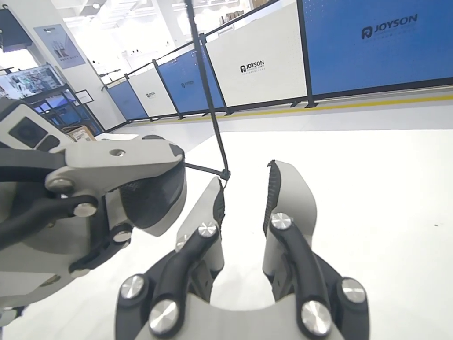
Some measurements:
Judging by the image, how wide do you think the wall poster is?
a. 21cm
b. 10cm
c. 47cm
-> c. 47cm
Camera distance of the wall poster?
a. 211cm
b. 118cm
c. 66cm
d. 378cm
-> d. 378cm
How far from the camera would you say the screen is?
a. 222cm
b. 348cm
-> b. 348cm
